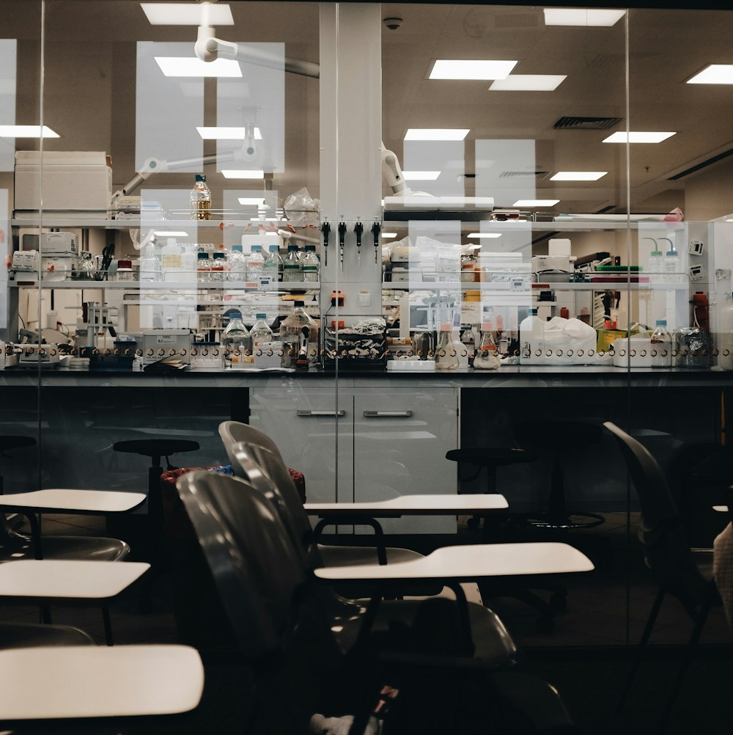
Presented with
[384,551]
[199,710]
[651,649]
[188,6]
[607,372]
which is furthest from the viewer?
[188,6]

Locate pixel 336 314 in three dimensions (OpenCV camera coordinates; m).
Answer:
(-0.15, -0.26, 3.48)

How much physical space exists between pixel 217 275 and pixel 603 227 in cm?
194

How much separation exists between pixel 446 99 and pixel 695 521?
8.42 feet

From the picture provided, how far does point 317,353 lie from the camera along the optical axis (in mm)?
3525

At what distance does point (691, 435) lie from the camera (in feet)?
10.4

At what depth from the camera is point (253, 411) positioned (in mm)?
3145

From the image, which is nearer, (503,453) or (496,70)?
(503,453)

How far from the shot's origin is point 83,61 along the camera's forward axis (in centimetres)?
361

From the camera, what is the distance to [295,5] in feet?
11.7

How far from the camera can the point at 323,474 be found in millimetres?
3123

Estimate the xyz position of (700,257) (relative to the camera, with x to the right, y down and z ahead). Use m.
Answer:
(1.58, -0.52, 3.34)

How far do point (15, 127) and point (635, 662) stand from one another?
3.29 meters

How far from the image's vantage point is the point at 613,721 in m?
2.10

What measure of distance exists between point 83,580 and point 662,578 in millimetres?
1435

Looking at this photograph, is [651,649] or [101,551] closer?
[101,551]

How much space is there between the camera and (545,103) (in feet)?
13.2

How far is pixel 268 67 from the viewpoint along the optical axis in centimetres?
391

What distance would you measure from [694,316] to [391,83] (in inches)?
75.2

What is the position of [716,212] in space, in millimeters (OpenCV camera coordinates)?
(1658, -734, 3350)

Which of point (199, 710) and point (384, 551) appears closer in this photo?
point (199, 710)

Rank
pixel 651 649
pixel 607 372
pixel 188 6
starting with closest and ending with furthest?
pixel 651 649
pixel 607 372
pixel 188 6

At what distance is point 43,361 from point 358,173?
5.78ft
